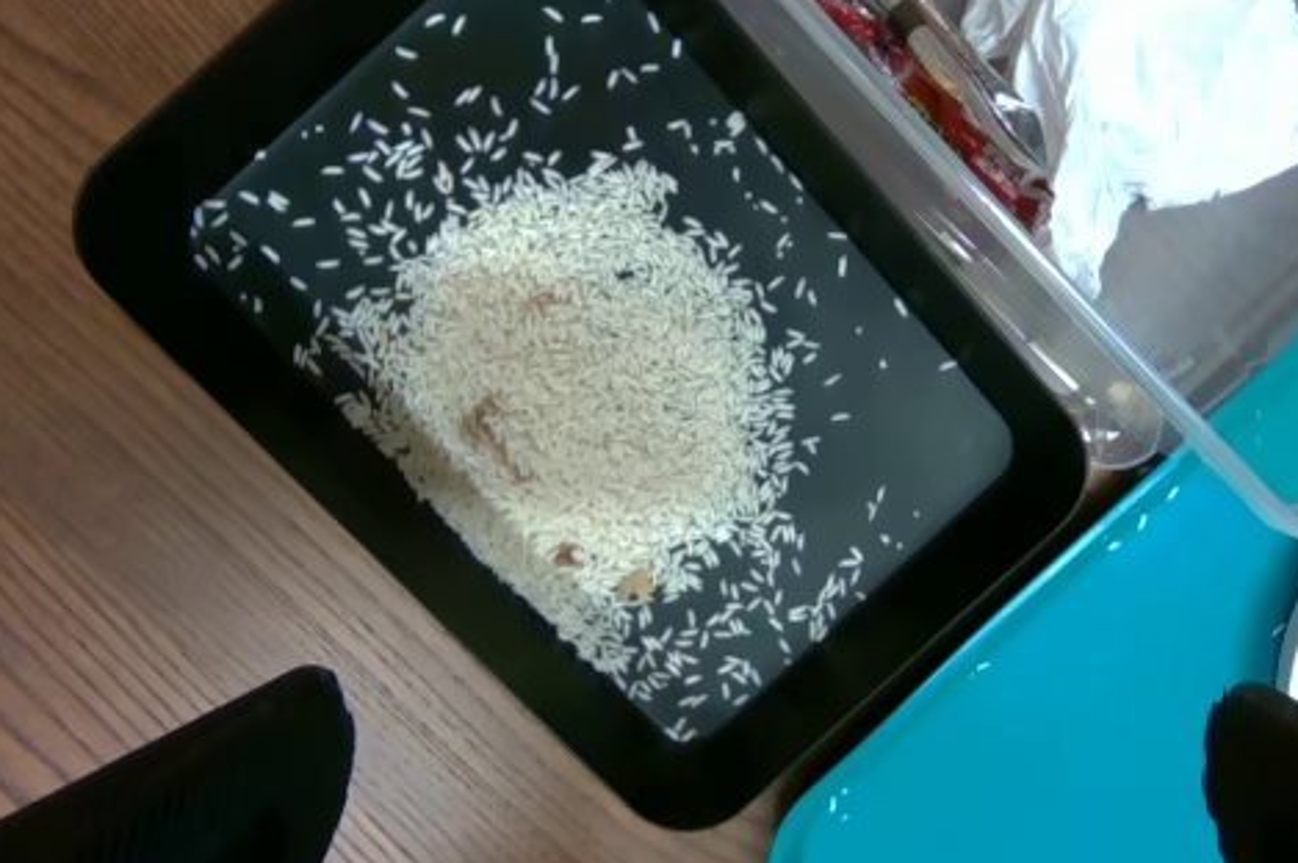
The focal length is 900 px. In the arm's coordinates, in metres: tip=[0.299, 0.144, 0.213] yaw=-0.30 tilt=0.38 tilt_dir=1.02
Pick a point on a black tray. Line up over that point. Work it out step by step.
Black tray: at (256, 103)
Spot straight below the gripper: (718, 443)
Gap right in the image ≈ -0.144 m
Gap up in the image ≈ 0.108 m
Image right, in the arm's axes = (cos(yaw), sin(yaw)) = (cos(-0.30), sin(-0.30)) = (0.955, -0.296)
Image up, in the arm's axes = (-sin(yaw), cos(yaw)) = (0.296, 0.955)
Move = gap right · image right + gap up · image up = -0.144 · (0.955, -0.296) + 0.108 · (0.296, 0.955) = (-0.106, 0.146) m
Target = tip + move = (0.299, 0.144) + (-0.106, 0.146) = (0.193, 0.290) m
Length of the move = √((-0.106)² + 0.146²) = 0.180 m
Lined up before moving (within 0.02 m)? 0.180 ≥ 0.02, so no
